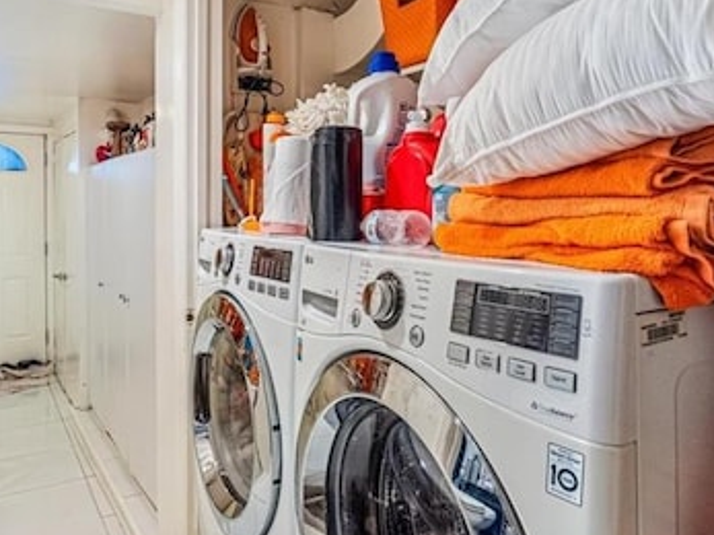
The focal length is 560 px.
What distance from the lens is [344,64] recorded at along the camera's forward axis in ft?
6.35

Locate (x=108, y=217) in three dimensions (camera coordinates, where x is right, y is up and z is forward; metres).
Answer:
(-1.36, 0.28, 3.00)

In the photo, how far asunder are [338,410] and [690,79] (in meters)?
0.70

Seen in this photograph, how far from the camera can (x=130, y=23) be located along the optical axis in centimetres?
216

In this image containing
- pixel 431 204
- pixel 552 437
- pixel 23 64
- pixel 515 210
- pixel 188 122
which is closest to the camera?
pixel 552 437

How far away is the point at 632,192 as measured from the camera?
623 millimetres

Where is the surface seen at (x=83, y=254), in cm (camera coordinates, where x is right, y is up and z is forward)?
(-185, 11, 375)

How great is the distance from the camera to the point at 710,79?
505 millimetres

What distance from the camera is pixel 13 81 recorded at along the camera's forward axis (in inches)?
127

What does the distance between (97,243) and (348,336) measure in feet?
9.28

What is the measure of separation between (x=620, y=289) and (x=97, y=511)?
9.28ft

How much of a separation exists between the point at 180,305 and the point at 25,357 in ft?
12.9

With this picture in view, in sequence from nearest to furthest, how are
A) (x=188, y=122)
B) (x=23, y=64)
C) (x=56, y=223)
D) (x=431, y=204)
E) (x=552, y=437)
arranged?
(x=552, y=437), (x=431, y=204), (x=188, y=122), (x=23, y=64), (x=56, y=223)

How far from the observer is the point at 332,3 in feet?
6.60

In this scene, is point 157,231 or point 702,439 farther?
point 157,231

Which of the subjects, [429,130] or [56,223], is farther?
[56,223]

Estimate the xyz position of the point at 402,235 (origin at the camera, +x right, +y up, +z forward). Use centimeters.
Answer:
(9, 7, 110)

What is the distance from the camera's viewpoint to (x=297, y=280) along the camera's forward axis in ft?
3.53

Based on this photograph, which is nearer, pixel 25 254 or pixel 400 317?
pixel 400 317

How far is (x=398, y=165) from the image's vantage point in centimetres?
124

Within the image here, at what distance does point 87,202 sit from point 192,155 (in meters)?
2.14

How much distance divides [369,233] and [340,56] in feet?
3.57

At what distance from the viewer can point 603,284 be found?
0.56 m
